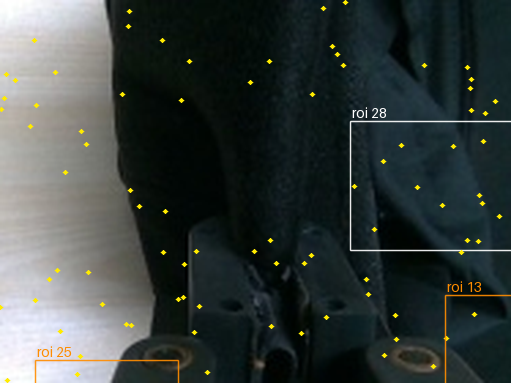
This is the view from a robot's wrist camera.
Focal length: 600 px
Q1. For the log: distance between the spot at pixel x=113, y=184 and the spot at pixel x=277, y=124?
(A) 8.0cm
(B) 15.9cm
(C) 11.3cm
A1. B

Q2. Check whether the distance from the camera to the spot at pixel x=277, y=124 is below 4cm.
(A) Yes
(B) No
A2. B

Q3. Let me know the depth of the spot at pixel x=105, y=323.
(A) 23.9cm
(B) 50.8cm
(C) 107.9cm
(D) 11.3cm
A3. A

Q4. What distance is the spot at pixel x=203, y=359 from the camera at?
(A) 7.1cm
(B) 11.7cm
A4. A

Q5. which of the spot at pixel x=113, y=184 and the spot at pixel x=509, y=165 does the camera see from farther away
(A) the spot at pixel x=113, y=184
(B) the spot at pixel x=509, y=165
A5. B

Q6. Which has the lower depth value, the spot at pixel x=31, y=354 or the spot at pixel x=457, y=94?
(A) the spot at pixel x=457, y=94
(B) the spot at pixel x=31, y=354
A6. B

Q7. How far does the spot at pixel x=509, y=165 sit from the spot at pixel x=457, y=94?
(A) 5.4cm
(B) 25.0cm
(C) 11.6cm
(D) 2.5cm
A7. A

